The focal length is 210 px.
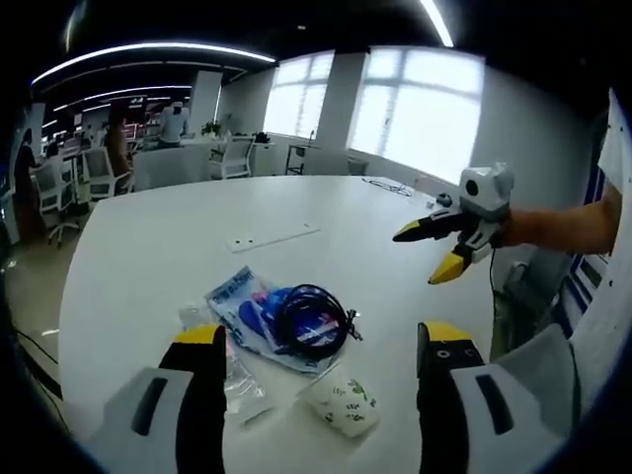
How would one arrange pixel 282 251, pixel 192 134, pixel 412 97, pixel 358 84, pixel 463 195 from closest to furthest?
1. pixel 463 195
2. pixel 282 251
3. pixel 412 97
4. pixel 358 84
5. pixel 192 134

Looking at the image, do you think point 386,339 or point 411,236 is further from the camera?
point 386,339

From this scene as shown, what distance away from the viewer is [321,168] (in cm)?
176.7

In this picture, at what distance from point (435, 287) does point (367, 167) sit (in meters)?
2.54

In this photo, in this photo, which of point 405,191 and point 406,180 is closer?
point 405,191

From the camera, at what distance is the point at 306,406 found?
19.1 cm

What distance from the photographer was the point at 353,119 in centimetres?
270.8

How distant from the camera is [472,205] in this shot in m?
0.24

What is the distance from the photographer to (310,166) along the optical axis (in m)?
1.72

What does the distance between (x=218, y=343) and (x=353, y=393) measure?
162 mm

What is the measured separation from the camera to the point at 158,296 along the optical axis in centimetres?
27.1

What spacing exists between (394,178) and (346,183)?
145.4 centimetres

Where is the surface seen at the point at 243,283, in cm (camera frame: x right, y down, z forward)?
(-13.7, 8.5, 34.0)

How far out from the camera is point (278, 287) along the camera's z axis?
357 mm

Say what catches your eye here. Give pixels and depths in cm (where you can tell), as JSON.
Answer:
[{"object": "clear wrapper", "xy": [235, 380]}, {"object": "coiled black cable", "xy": [310, 319]}, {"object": "socket strip", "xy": [272, 238], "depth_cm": 53.3}, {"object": "white table", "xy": [148, 247], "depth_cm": 36.8}, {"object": "blue plastic packet", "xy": [242, 296], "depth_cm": 32.3}]

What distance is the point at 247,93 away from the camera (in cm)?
437.1

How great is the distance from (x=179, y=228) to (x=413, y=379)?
2.053 ft

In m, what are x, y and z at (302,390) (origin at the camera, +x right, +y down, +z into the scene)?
(-0.020, 0.159, 0.170)
